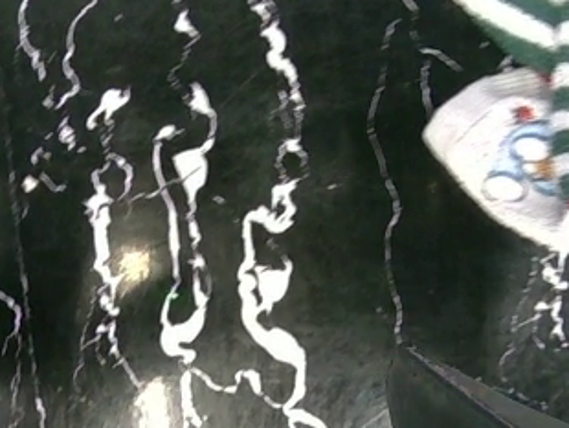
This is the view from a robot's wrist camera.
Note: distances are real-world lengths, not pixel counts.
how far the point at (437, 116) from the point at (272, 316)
The segment joining the point at (437, 116) and the point at (272, 316) has a length of 10.7 centimeters.
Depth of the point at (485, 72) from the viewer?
In this image, the depth of the point at (485, 72) is roughly 30.0 centimeters.
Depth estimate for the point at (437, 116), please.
Relative to the camera, the point at (437, 116) sits at a depth of 29.4 centimeters.
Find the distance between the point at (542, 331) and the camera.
From where the picture was taken, the point at (542, 331) is about 30.0 centimeters away.
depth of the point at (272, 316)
The camera depth at the point at (272, 316) is 31.6 centimeters.
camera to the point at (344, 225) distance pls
The distance between the lens and the point at (344, 225) is 31.0 centimeters.
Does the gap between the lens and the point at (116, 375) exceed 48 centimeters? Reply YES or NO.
NO
